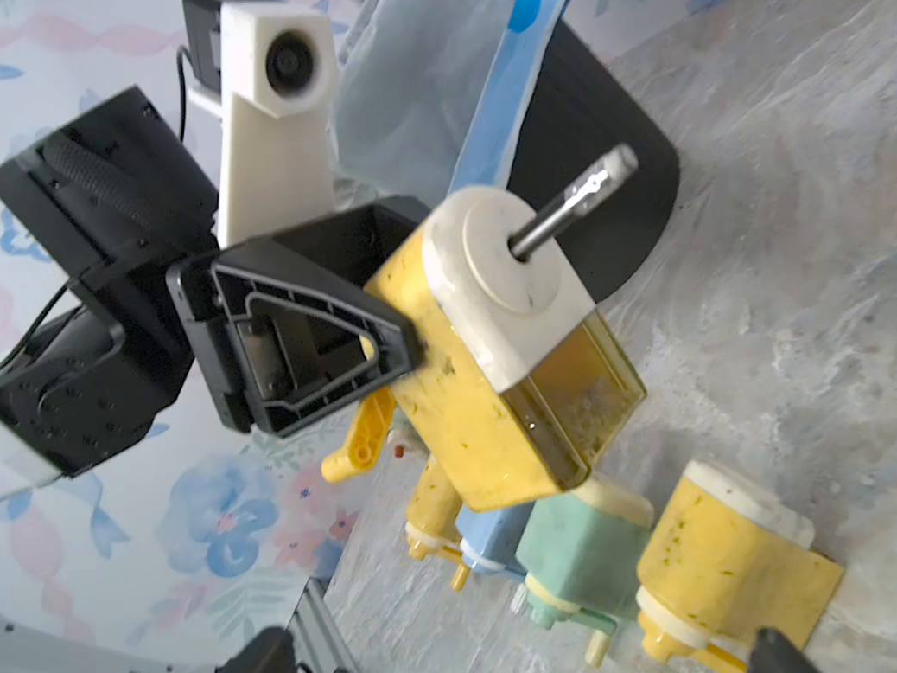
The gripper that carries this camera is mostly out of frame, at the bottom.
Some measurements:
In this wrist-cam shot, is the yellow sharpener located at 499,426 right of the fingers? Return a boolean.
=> false
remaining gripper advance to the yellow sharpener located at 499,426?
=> Around 7.6 centimeters forward.
